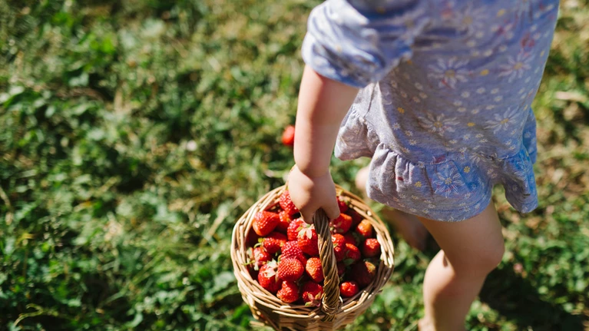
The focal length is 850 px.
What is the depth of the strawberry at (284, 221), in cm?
100.3
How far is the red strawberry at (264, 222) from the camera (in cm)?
98.4
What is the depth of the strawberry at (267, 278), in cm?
95.5
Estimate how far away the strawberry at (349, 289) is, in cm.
95.0
